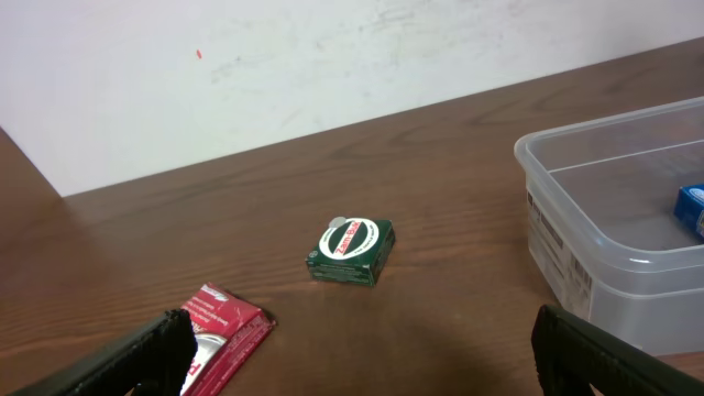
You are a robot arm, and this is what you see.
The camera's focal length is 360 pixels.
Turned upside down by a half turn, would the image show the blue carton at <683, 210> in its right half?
no

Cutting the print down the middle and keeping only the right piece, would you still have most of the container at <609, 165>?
yes

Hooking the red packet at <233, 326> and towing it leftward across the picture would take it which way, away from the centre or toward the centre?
away from the centre

